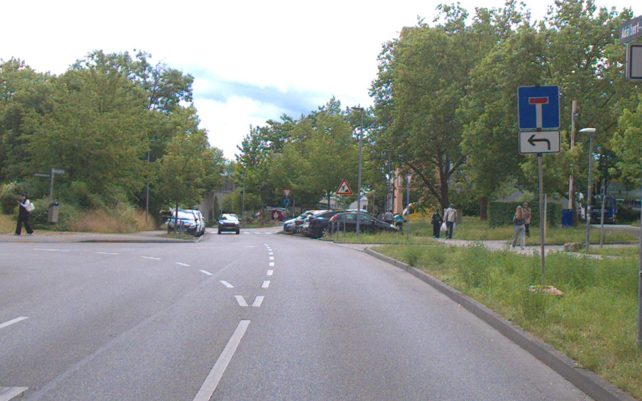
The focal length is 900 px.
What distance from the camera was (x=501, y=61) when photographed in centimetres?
5299

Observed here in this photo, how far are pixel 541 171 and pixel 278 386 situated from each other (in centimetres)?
3452

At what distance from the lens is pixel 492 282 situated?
14.1 metres

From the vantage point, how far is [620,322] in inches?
381

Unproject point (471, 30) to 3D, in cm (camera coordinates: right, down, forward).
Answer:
(1167, -1260, 6985)

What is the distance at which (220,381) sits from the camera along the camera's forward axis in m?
7.54

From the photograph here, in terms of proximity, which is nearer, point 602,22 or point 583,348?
point 583,348

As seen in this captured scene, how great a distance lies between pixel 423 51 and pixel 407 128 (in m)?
9.76

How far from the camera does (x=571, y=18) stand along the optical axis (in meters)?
54.5

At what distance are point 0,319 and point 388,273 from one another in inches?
395

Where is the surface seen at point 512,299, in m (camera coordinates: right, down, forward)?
(2.59, 1.27, 12.16)

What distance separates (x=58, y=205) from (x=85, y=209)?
6511mm

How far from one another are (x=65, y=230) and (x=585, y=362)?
35.7m

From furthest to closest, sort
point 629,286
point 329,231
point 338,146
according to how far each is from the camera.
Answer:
point 338,146 > point 329,231 > point 629,286

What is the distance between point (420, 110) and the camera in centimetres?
6910

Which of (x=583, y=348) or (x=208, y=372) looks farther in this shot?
(x=583, y=348)

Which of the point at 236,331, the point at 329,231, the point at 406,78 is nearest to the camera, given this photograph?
the point at 236,331

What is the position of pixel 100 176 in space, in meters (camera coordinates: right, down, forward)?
(-10.86, -1.15, 44.81)

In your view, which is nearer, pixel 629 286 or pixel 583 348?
pixel 583 348

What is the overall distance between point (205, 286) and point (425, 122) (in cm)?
5468

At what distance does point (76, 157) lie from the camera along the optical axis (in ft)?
145

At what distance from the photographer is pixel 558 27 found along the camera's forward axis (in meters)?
58.3

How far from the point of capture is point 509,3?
73.1 metres
